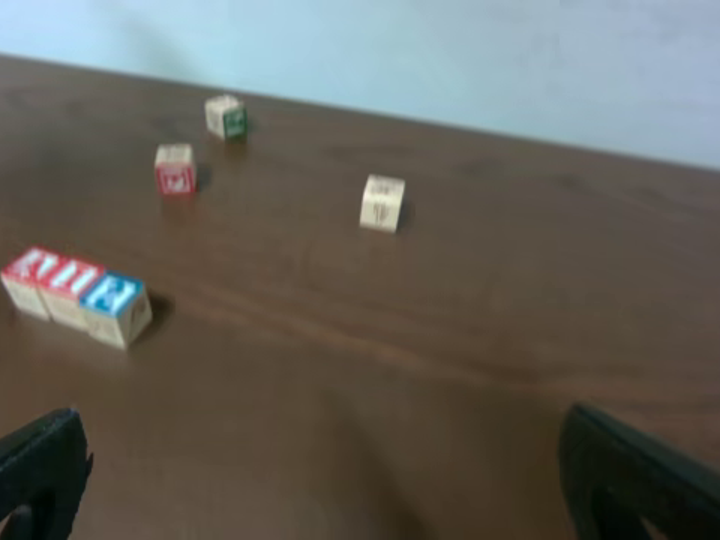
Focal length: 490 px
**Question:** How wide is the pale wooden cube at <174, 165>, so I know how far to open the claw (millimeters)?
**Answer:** 34 millimeters

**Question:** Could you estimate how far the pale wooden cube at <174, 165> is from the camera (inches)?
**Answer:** 16.1 inches

